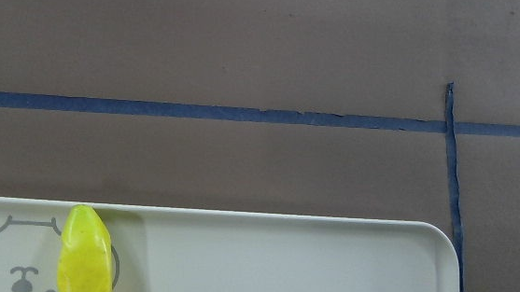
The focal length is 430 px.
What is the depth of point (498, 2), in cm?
39.8
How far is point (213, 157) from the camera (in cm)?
31.1
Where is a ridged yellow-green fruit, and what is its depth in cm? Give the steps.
Position in the image: (85, 256)
Opposite edges: (58, 268), (111, 267)
Size in pixels = √((111 - 58)² + (268 - 267)²) = 53 px
Actual size ≈ 3.0 cm
Distance from the camera = focal length · actual size / size in pixels = 430 · 3.0 / 53 = 24.3 cm
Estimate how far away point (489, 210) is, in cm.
36.0
